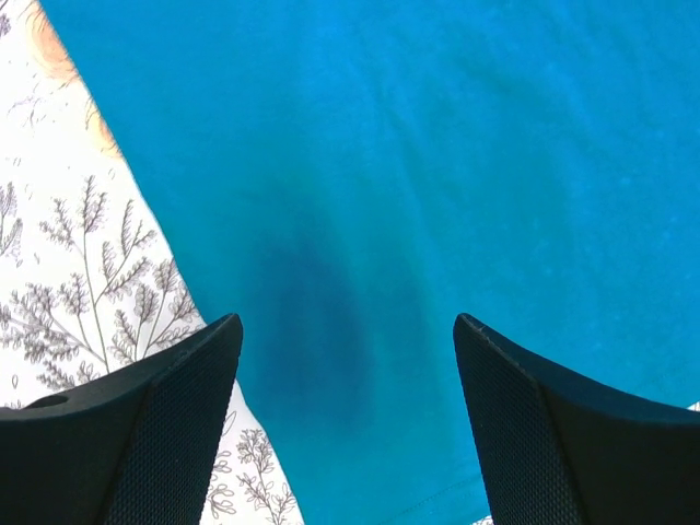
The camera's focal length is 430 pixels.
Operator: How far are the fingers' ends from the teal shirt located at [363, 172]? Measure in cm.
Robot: About 7.2cm
